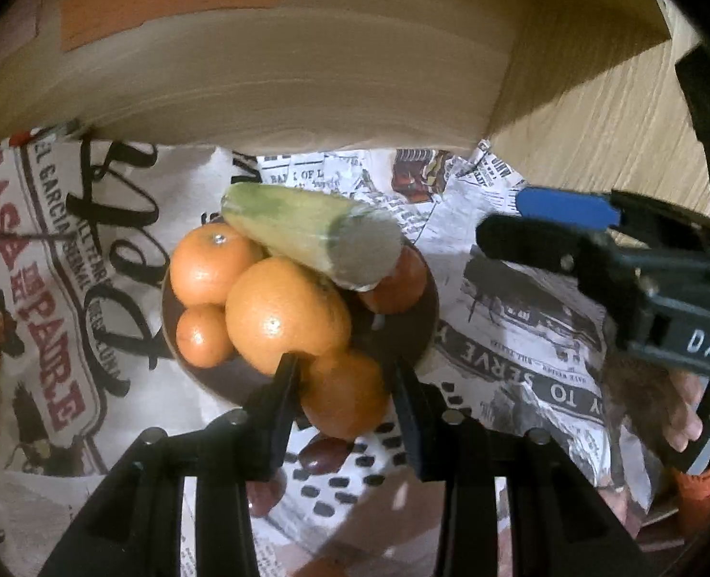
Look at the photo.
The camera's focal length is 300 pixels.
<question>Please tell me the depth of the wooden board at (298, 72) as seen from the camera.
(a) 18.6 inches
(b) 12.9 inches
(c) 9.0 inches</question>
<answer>c</answer>
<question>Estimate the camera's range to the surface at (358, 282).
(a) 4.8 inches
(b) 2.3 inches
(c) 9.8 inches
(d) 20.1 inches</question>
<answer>a</answer>
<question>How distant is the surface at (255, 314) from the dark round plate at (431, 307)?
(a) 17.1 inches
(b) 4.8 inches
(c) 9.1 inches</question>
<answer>b</answer>
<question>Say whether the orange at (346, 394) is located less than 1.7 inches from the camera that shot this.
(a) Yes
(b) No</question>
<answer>b</answer>
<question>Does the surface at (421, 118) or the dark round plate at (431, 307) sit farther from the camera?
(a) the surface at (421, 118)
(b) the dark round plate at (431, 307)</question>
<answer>a</answer>
